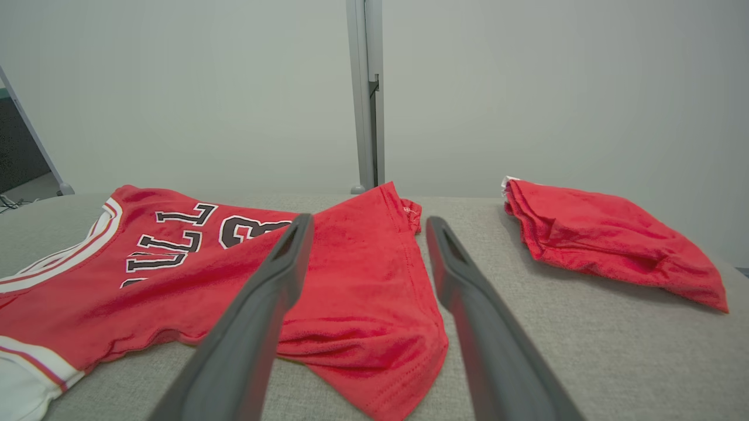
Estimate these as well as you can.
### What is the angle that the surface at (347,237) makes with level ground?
29°

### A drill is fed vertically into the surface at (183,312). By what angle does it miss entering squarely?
9°

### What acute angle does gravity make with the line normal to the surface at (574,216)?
9°

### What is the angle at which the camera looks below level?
31°

